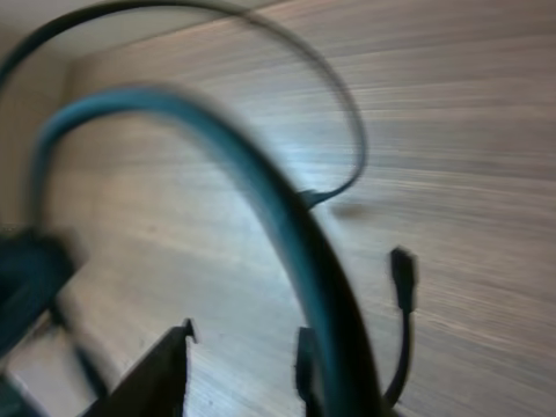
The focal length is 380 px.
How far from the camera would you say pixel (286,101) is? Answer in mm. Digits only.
509

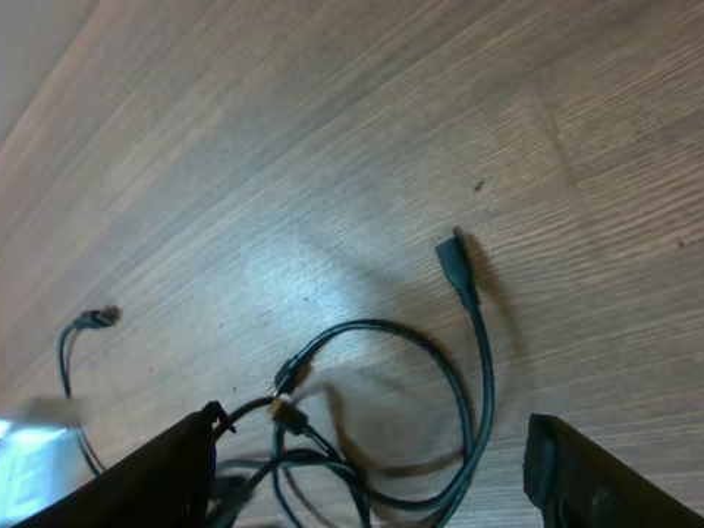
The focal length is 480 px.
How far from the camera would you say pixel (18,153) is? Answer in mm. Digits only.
544

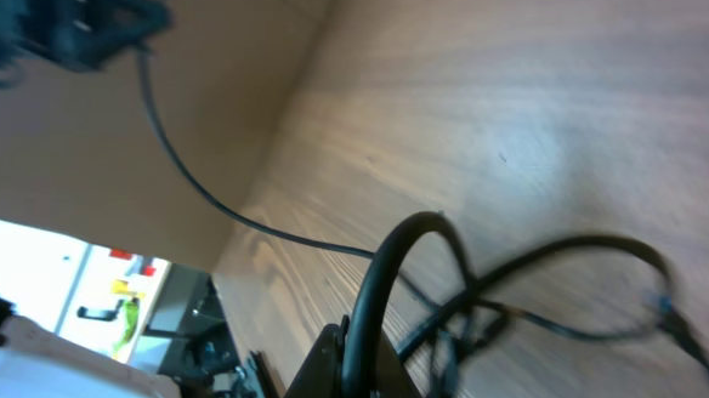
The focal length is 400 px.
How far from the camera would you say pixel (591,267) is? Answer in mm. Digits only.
288

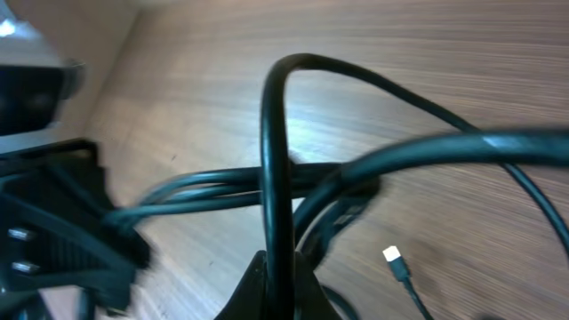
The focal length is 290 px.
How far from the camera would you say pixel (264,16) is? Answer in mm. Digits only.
528

